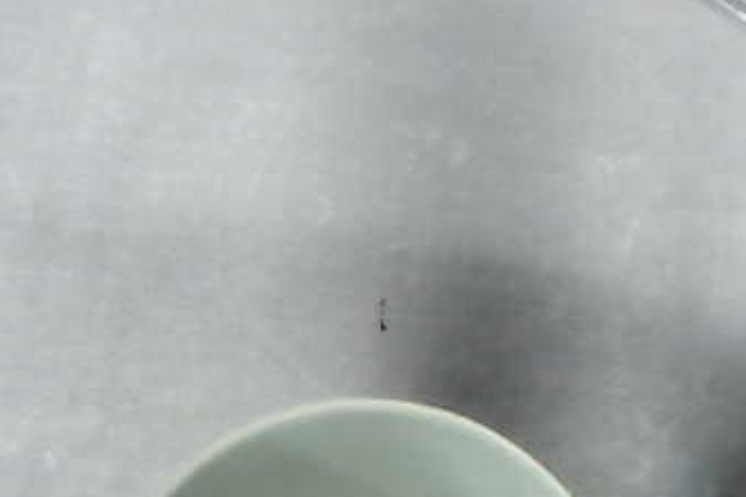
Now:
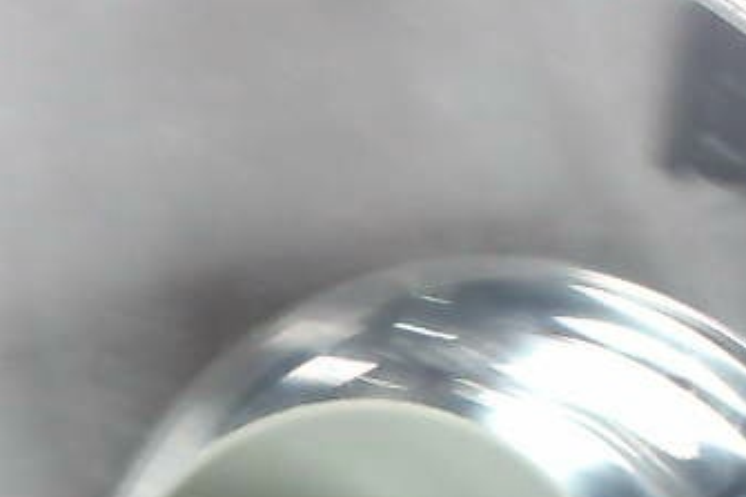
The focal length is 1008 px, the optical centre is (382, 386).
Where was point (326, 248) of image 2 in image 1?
out of view
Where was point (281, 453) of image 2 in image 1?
moved
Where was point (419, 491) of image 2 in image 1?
moved
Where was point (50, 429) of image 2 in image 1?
[584, 475]
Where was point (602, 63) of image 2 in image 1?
out of view
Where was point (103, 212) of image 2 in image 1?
[683, 288]
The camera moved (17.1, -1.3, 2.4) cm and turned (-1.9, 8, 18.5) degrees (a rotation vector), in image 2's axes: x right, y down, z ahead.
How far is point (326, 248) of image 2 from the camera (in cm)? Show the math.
Same point in image 1: out of view, so can't triangulate
Depth ≈ 45.0 cm
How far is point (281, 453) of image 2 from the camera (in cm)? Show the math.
Same point in image 1: it moved, so can't triangulate
Depth ≈ 12.5 cm
